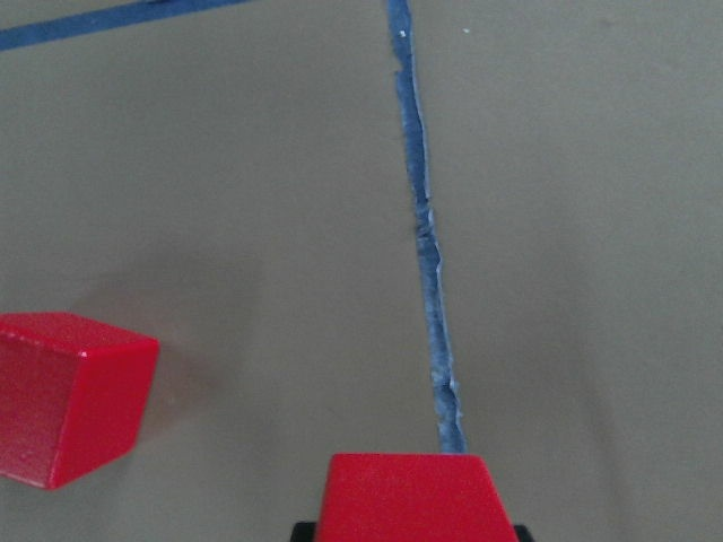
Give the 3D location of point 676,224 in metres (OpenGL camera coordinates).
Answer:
(0.120, 0.017, -0.199)

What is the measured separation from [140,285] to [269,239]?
0.06 metres

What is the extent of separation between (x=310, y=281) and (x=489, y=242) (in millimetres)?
75

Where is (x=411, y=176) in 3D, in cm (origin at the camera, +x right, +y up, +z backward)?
(2.0, 3.8, -21.3)

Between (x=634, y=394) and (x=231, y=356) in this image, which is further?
(x=231, y=356)

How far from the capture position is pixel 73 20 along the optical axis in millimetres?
237

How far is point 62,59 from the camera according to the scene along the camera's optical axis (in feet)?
0.78

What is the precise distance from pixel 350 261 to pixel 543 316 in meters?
0.08

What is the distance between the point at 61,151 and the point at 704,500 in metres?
0.30

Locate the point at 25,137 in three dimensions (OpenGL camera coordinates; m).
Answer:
(-0.154, 0.060, -0.237)

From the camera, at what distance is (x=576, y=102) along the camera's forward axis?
20.6cm

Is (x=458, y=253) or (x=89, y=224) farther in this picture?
(x=89, y=224)

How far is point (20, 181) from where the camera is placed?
236mm

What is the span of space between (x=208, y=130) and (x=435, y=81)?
0.323 ft

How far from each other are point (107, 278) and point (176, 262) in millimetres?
32

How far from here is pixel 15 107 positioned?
23.8 cm

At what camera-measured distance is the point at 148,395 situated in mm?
223

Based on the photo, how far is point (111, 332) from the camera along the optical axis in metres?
0.21

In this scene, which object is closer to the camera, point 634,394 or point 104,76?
point 634,394

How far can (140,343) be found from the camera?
21.1cm

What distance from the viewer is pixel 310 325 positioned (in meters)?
0.22
